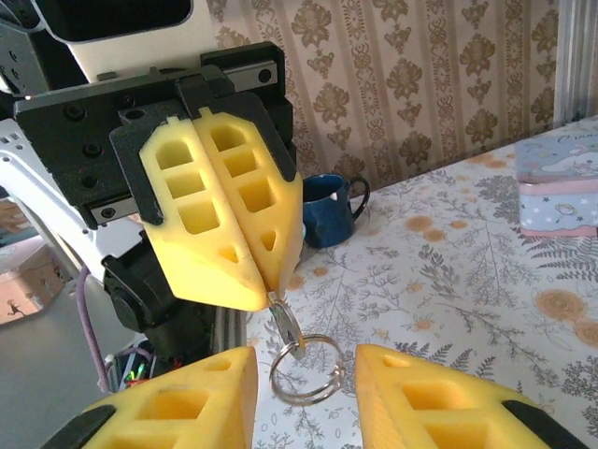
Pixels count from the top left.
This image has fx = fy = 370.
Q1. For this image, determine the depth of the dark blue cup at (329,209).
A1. 51.4 centimetres

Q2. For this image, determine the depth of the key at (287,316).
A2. 10.7 centimetres

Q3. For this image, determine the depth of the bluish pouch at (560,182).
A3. 39.4 centimetres

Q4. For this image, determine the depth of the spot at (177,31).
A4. 13.8 centimetres

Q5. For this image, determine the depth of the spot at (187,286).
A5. 10.9 centimetres

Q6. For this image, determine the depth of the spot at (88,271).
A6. 38.0 centimetres

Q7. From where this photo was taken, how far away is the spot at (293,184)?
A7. 11.9 centimetres

